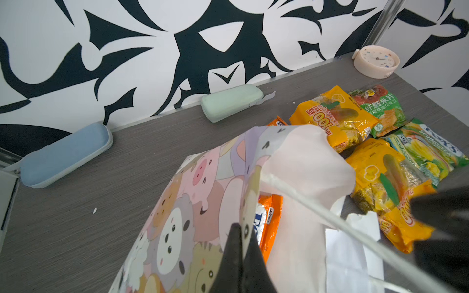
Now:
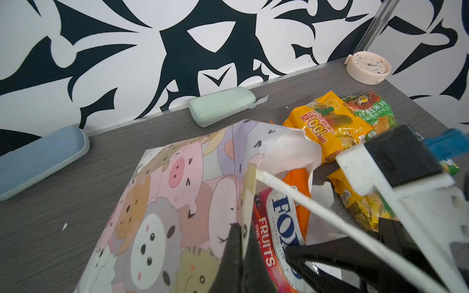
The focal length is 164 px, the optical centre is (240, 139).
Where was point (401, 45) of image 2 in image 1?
[411, 38]
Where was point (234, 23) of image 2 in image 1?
[242, 23]
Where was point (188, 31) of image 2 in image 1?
[200, 32]
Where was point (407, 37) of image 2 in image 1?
[417, 29]
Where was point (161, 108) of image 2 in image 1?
[175, 105]
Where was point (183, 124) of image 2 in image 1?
[195, 120]
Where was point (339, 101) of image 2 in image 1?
[345, 95]
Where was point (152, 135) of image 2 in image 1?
[167, 130]
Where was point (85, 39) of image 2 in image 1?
[109, 44]
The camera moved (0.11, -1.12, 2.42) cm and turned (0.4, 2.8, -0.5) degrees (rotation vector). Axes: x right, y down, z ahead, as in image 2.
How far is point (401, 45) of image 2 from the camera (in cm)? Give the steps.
In image 1: (411, 38)
Lens distortion: small, but non-square pixels can throw off triangulation
Depth by eye ≈ 55.4 cm
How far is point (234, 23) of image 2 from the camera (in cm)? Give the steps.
In image 1: (242, 23)
Lens distortion: small, but non-square pixels can throw off triangulation
Depth by eye ≈ 39.5 cm
